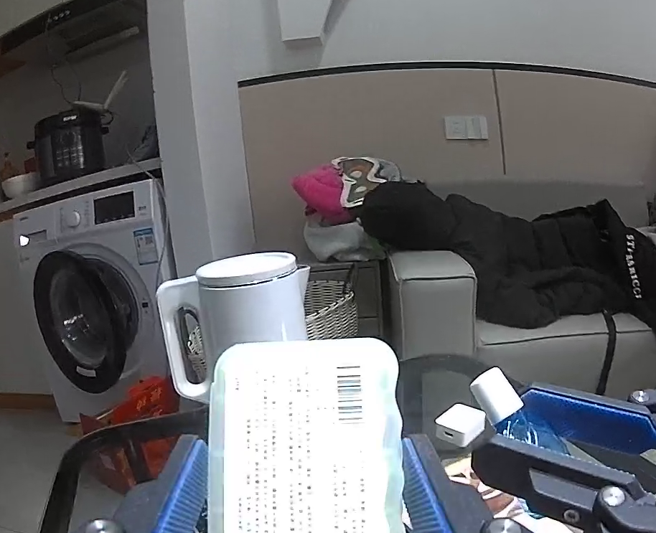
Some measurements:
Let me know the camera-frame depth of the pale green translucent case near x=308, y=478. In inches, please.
I'd say 4.1 inches.
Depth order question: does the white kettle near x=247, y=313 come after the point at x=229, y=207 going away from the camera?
no
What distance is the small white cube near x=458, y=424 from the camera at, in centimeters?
49.6 centimeters or so.
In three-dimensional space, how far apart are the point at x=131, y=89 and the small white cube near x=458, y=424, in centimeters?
Roughly 188.6 centimeters in a straight line.
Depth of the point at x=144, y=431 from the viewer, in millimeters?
It's about 582 millimeters away.
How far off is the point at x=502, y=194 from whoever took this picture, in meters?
The depth is 1.674 meters.
